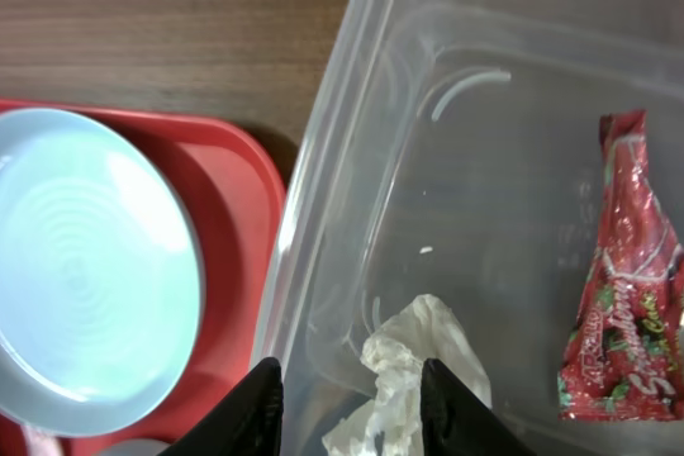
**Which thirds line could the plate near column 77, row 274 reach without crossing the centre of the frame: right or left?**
left

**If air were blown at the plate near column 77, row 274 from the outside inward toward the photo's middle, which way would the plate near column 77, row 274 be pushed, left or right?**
right

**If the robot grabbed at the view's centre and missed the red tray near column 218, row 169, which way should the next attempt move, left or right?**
left

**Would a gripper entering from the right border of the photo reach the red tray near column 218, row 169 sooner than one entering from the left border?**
no

